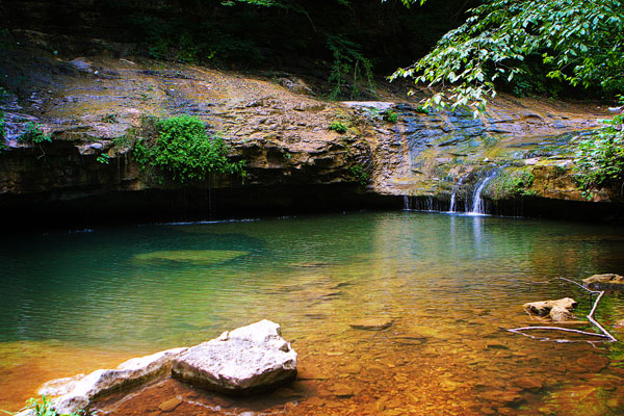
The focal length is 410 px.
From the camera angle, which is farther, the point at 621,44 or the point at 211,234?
the point at 211,234

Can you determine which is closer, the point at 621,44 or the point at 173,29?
the point at 621,44

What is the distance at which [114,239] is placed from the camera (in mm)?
8820

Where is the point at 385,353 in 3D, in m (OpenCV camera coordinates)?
(0.53, 1.05, 2.94)

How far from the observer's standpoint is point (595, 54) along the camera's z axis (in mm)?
5906

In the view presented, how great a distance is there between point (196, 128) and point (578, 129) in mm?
12285

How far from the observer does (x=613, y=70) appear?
6.02 m

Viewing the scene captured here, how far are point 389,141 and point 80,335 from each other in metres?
11.9

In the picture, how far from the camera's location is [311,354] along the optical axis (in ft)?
9.75

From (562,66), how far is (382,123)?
27.7 feet

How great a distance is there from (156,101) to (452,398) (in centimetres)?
1110

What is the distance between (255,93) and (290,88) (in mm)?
2464

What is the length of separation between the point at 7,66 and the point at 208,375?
12.0m

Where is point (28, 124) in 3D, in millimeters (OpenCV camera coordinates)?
(-6046, -1786, 8680)

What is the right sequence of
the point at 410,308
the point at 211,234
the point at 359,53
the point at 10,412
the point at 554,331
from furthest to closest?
the point at 359,53
the point at 211,234
the point at 410,308
the point at 554,331
the point at 10,412

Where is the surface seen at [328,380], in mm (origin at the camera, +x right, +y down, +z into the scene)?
(102, 1089, 2574)

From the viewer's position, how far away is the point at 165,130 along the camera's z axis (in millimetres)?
10422

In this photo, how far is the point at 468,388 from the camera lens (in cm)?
243

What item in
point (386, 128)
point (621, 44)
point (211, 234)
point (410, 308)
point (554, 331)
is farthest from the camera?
point (386, 128)

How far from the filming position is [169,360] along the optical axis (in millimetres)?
2637

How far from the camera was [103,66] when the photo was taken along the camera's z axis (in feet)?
40.8

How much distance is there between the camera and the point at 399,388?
2455 mm

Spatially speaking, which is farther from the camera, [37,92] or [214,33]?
[214,33]
